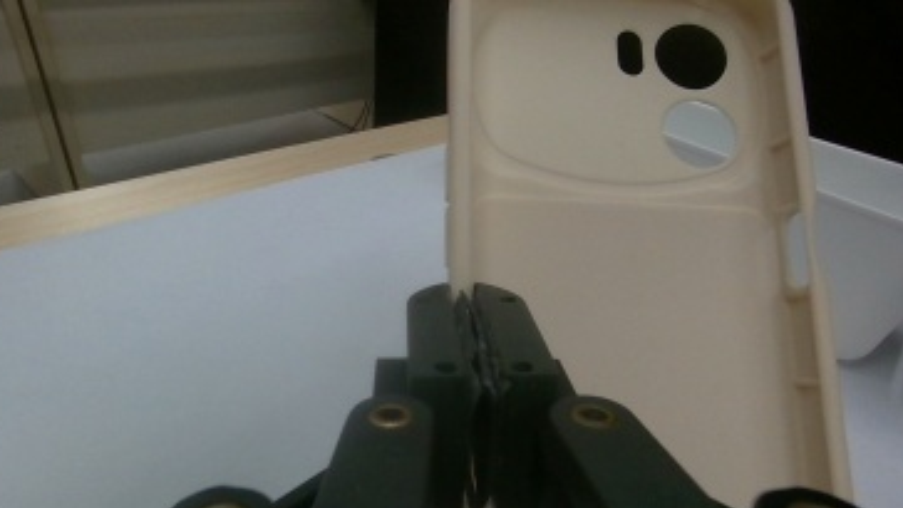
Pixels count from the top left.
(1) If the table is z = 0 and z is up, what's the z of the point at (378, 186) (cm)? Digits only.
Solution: 0.0
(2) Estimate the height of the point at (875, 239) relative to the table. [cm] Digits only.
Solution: 8.2
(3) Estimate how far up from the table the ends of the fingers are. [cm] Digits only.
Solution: 12.8
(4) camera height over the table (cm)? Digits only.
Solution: 20.3
